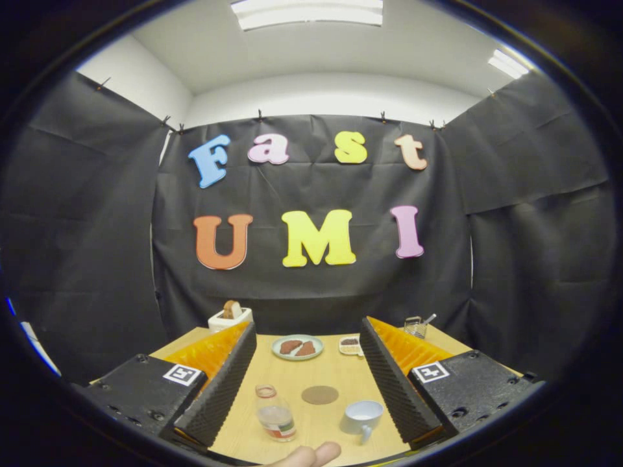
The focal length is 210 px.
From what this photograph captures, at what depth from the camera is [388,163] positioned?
1.046 m

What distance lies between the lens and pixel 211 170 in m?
1.022

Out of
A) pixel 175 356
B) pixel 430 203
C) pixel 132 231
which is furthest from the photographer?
pixel 430 203

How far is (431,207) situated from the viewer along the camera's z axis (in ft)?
3.257

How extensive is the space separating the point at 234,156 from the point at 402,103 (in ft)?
4.335

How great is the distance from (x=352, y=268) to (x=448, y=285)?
0.576 m

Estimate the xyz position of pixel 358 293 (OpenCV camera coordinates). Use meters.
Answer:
(0.222, 0.322, 0.928)

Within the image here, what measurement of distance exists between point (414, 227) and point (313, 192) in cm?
55.4

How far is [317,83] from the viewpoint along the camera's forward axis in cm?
122.6

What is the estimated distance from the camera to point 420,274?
3.098 feet

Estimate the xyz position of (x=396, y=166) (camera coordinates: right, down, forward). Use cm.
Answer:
(47.6, -42.9, 103.8)

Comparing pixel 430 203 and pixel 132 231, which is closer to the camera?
pixel 132 231

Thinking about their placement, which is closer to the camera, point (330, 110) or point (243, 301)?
point (243, 301)

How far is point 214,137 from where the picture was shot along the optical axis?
3.476 ft

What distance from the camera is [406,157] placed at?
1.048 m

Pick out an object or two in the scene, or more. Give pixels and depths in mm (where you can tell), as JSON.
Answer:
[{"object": "pale wooden tabletop", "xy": [332, 373], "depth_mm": 512}, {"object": "round brown coaster", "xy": [319, 395]}, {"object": "pale handled cup", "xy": [361, 417]}, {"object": "small clear plastic bottle", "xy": [275, 413]}]

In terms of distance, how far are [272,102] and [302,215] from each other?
3.338 ft

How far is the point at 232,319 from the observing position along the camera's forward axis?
677 millimetres
